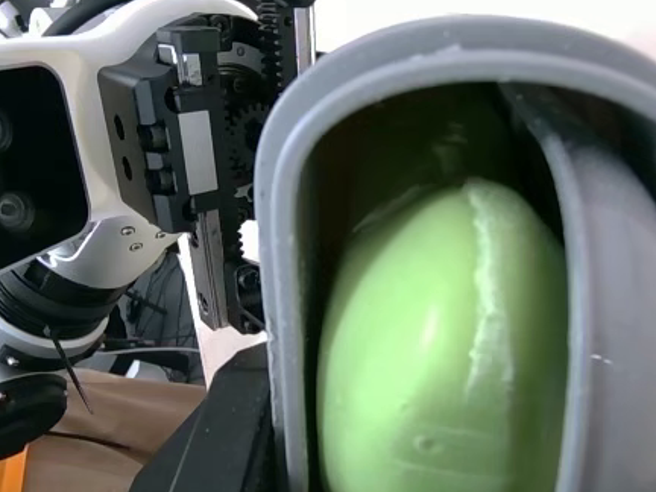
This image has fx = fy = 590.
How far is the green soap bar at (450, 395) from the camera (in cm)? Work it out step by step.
True span ≈ 2.4 cm
Edges: (317, 389), (562, 401)
Span in the image = √((562 - 317)² + (401 - 389)²) = 245 px
Distance from the camera = focal length · true span / span in the image = 590 · 2.4 / 245 = 5.8 cm
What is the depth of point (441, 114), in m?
0.07
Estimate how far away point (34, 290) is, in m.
0.26
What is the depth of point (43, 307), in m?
0.26
